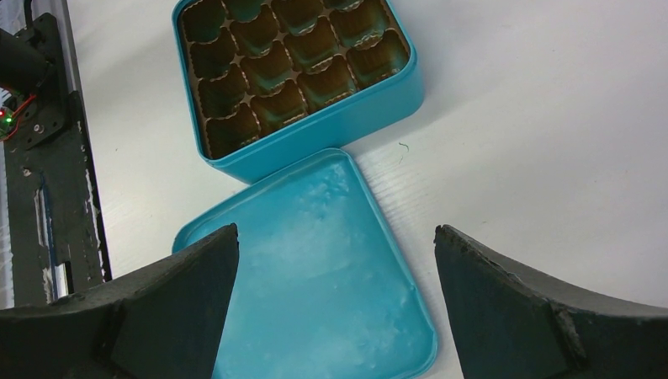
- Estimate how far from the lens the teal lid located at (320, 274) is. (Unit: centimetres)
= 28.8
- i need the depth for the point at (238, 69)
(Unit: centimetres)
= 31.7
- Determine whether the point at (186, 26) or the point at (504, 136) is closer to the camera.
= point at (504, 136)
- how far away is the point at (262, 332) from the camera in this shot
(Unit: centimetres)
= 29.1
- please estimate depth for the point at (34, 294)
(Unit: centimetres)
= 37.6
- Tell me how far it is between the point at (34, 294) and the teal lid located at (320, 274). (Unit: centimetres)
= 31.4
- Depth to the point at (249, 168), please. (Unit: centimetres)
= 29.9
